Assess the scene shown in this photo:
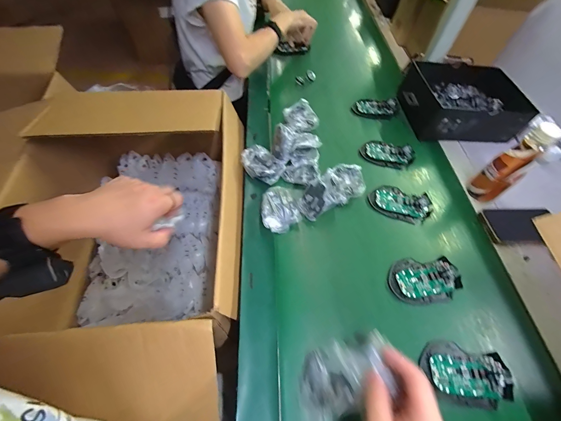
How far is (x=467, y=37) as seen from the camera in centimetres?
81.3

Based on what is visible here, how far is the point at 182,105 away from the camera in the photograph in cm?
60.1

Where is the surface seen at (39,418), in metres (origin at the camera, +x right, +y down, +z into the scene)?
(-0.210, 0.181, 0.234)

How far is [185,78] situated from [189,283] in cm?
71.3

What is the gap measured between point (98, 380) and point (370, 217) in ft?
1.60

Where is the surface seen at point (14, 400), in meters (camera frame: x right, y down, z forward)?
(-0.223, 0.159, 0.225)

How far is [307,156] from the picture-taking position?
55.1cm

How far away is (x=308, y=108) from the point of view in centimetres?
61.6

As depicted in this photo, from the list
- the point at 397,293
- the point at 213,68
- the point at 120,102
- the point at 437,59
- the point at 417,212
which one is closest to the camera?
the point at 397,293

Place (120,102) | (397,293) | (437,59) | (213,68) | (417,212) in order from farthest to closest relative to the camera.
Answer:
(213,68) > (437,59) > (120,102) > (417,212) > (397,293)

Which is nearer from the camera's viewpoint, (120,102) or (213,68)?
(120,102)

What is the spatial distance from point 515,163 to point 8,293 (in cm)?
75.4

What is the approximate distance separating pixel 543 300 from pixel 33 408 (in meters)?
0.68

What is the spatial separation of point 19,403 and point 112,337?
0.12 metres

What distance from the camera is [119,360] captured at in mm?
356

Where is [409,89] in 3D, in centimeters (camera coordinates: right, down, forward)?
(30.4, -28.7, 63.5)

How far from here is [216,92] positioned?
0.60 metres

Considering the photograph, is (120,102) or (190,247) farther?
(190,247)

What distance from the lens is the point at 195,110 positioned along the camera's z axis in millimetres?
604

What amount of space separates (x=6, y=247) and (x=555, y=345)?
0.74 metres

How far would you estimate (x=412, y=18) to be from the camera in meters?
0.80

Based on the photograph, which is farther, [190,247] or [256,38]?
[190,247]

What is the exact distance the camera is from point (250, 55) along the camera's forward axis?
2.055 ft
